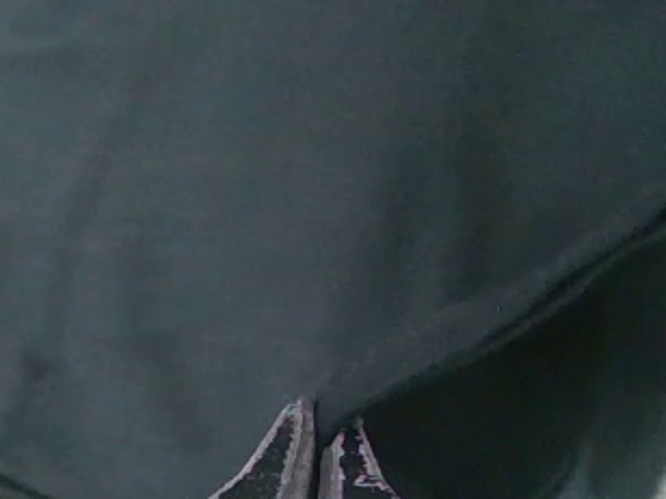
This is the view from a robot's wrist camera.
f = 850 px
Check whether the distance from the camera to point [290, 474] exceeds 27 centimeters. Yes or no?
No.
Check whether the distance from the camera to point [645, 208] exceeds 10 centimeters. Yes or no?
Yes.
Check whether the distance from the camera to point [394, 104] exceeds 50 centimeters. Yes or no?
No.
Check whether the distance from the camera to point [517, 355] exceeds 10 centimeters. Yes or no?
Yes.
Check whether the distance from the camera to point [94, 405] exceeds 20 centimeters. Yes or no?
Yes.
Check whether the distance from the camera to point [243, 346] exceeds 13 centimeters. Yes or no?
Yes.
